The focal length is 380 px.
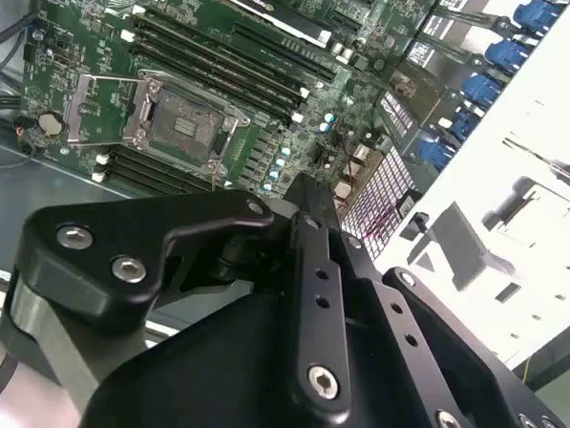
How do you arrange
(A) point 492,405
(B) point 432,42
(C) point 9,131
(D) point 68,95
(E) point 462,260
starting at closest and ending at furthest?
(A) point 492,405 → (B) point 432,42 → (E) point 462,260 → (D) point 68,95 → (C) point 9,131

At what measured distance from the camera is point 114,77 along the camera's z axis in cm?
31.2

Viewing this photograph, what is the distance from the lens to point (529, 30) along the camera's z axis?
19.3cm

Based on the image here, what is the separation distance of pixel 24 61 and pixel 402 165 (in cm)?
32.8

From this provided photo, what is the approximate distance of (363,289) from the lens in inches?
4.10

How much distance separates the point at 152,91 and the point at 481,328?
1.598ft

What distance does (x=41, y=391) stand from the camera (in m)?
0.399

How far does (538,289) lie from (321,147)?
0.337 m

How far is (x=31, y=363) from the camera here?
8.0 cm

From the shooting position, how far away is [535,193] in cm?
37.1

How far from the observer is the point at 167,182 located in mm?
374

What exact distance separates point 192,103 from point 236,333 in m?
0.292

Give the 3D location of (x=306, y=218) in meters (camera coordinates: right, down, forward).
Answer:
(0.007, 0.001, 0.127)

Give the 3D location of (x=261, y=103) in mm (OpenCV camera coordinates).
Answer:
(-21, -96, 330)

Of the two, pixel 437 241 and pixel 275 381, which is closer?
pixel 275 381

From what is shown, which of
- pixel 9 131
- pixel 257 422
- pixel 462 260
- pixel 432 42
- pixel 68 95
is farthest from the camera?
pixel 9 131

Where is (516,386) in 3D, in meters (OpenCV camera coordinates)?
(0.055, 0.041, 0.089)

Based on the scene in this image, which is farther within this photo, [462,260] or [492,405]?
[462,260]

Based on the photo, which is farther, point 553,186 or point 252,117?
point 553,186

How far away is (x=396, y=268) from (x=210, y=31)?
262 mm

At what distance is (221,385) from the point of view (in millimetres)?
64

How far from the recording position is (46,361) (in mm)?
78

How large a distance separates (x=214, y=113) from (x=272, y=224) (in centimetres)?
24.3
